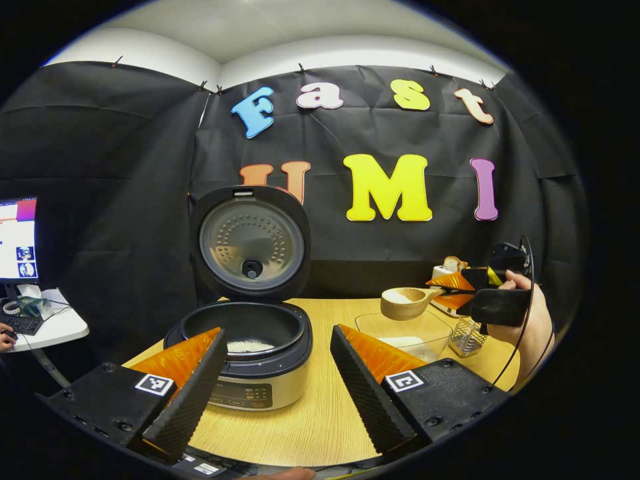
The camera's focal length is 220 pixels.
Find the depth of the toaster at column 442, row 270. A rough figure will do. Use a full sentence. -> The toaster at column 442, row 270 lies at roughly 26 inches from the camera.
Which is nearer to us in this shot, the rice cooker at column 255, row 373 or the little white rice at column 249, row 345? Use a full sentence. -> Of the rice cooker at column 255, row 373 and the little white rice at column 249, row 345, the one in front from the camera's view is the rice cooker.
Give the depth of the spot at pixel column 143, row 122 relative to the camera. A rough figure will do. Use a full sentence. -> In camera coordinates, the spot at pixel column 143, row 122 has a depth of 22 inches.
